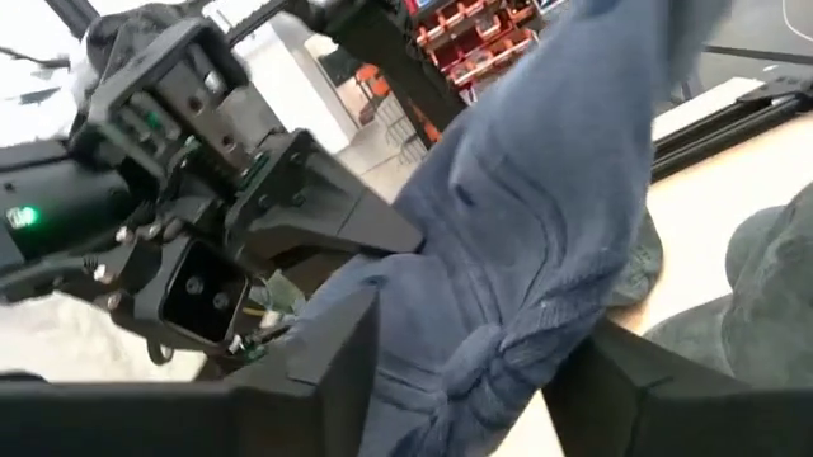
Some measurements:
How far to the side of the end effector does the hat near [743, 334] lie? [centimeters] Right by 19.4 cm
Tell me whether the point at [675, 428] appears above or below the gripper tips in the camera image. Below
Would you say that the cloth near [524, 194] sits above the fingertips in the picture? Yes
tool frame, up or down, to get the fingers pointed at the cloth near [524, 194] Up
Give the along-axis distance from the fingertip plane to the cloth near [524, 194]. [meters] 0.011 m
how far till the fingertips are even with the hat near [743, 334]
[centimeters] 11.5 cm
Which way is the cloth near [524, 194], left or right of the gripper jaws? Right
